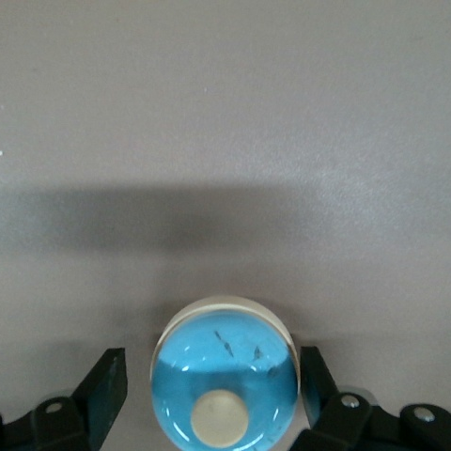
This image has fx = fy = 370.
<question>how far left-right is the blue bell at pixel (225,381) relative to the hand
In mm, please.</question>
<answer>For the blue bell at pixel (225,381): 7 mm right.</answer>
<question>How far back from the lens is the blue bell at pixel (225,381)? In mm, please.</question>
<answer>Depth: 128 mm.</answer>
